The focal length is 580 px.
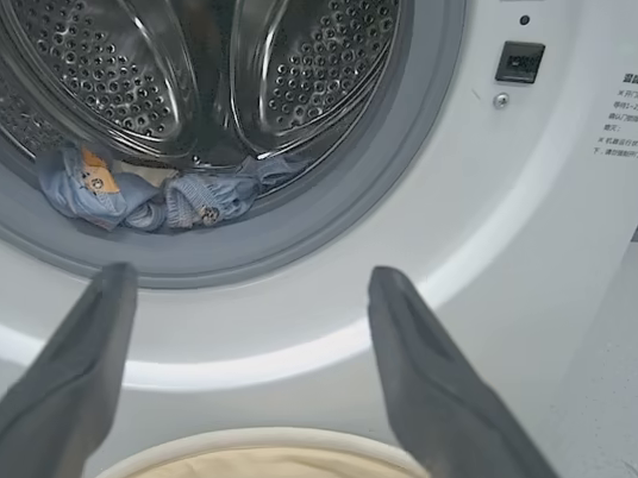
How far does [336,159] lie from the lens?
1.323 feet

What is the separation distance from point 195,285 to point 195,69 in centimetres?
42.0

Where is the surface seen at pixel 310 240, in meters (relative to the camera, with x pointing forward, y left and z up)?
(0.405, 0.007, -0.002)

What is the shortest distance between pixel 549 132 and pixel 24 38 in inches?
25.58

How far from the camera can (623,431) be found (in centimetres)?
82.4

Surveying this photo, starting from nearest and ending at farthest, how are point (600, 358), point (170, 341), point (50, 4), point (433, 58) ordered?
point (433, 58)
point (170, 341)
point (50, 4)
point (600, 358)

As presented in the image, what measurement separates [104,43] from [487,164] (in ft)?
1.797

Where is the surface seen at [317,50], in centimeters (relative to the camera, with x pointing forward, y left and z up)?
(74.7, 0.3, 23.8)

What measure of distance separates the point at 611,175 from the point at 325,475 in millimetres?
307

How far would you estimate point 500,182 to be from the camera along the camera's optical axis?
0.390m

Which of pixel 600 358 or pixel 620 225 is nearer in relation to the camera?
pixel 620 225

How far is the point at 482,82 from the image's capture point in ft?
1.175

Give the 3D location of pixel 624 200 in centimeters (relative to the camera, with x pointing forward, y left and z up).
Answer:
(38.3, -19.4, 2.4)

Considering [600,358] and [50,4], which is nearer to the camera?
[50,4]

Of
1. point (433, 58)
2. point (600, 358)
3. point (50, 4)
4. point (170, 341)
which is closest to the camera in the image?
point (433, 58)

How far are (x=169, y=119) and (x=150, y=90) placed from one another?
0.145 ft

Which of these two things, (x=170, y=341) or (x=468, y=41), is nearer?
(x=468, y=41)

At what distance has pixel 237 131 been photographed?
0.792 m

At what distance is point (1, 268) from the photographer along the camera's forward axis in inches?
15.94

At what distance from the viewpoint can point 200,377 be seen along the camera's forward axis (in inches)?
17.68

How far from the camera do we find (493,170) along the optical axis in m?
0.387

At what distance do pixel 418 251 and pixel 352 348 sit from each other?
0.089 meters

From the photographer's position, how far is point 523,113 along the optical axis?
36.9cm
